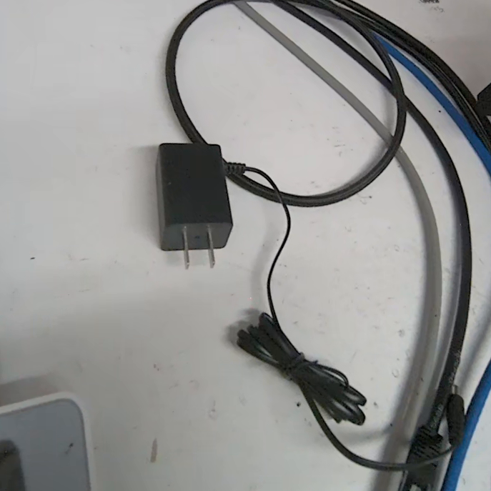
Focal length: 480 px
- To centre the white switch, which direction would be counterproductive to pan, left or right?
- Right.
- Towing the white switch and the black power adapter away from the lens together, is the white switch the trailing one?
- Yes.
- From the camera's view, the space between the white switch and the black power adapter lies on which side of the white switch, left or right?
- Right.
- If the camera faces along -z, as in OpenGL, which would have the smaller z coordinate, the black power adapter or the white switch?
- The black power adapter.
